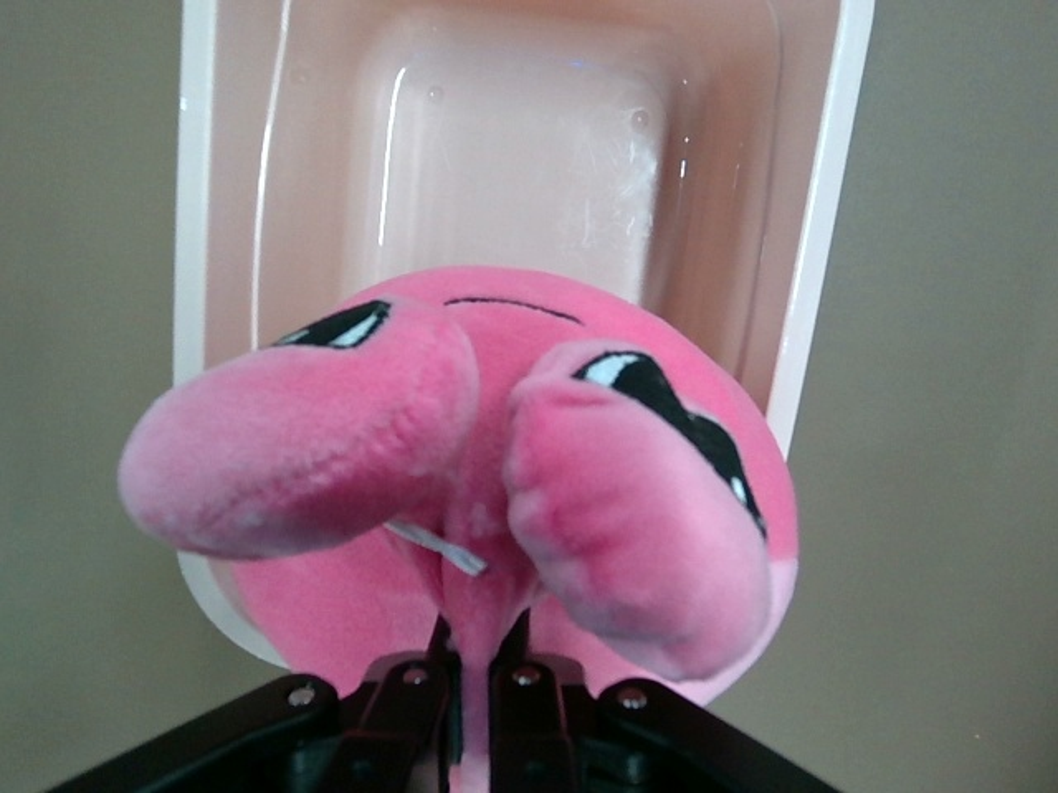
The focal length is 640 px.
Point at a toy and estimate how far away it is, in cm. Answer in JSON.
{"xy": [556, 461], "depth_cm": 11.3}
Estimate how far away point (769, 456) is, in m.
0.165
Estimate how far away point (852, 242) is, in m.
0.366
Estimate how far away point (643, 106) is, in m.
0.352
